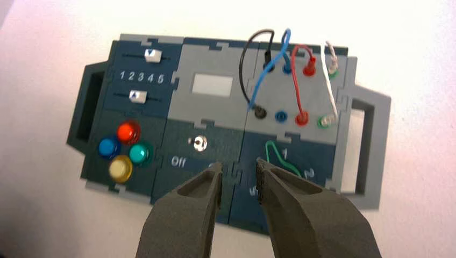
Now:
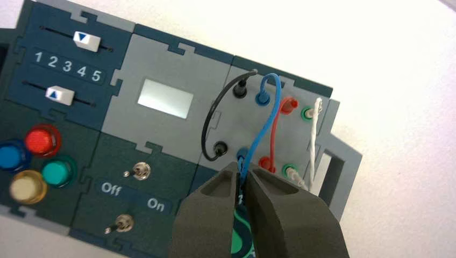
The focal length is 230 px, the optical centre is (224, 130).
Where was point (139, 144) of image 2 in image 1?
[196, 123]
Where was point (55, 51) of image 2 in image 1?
[132, 68]
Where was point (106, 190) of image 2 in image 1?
[175, 162]
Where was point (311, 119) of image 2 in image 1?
[333, 76]
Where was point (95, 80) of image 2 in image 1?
[160, 82]
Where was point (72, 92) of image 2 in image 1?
[145, 92]
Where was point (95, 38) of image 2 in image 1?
[158, 51]
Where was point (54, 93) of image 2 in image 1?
[134, 94]
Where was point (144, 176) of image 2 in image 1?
[203, 147]
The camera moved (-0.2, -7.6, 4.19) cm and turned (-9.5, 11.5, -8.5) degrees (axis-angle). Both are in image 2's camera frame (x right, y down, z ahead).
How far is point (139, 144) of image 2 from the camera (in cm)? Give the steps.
In image 1: (196, 123)
Lens distortion: small
With the camera's turn undone = (196, 123) rotated by (9.5, -11.5, 8.5) degrees = (151, 75)
Parallax in y = 75 - 144 = -69 px
Pixels from centre = 75 - 130 = -55 px
Depth = (focal length * move down - pixels from centre * move ahead) / parallax = (230 * (-7.6) - (-55) * 4.19) / (-69) = (-1748 - (-230.45)) / (-69) = -1517.55 / (-69) = 22.0 cm
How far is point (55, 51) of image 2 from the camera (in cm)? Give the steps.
In image 1: (132, 68)
Lens distortion: small
With the camera's turn undone = (132, 68) rotated by (9.5, -11.5, 8.5) degrees = (79, -5)
Parallax in y = -5 - 51 = -56 px
Pixels from centre = -5 - 130 = -135 px
Depth = (focal length * move down - pixels from centre * move ahead) / parallax = (230 * (-7.6) - (-135) * 4.19) / (-56) = (-1748 - (-565.65)) / (-56) = -1182.35 / (-56) = 21.1 cm
